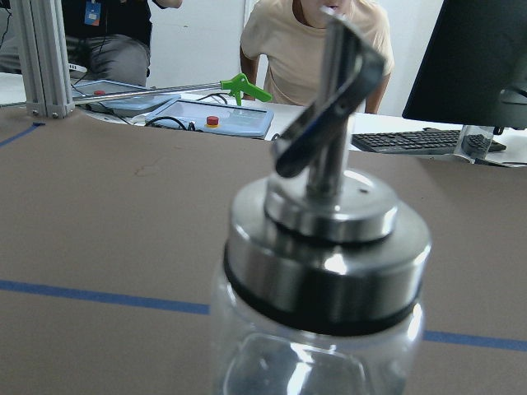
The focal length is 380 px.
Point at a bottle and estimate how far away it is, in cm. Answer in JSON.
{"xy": [317, 314], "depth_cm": 8.3}
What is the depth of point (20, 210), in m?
0.381
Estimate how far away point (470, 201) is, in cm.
50.9
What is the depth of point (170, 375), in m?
0.236
